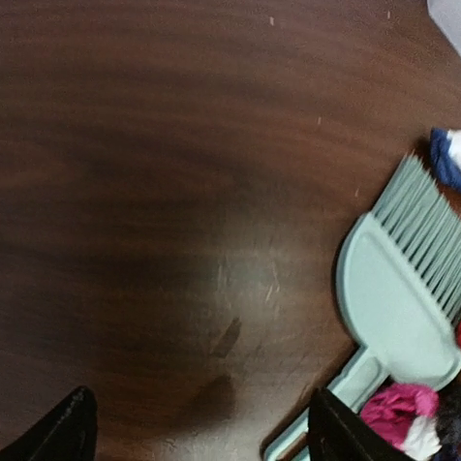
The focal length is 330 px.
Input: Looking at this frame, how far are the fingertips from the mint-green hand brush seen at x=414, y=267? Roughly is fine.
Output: 14 cm
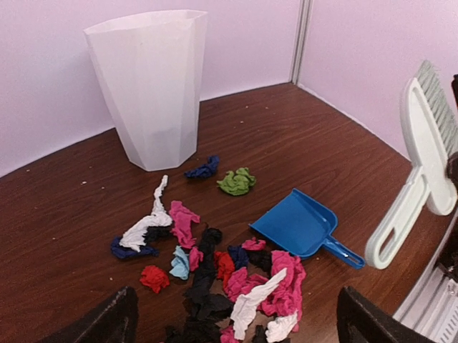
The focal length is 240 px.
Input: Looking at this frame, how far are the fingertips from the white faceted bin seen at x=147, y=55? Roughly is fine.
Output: 33 cm
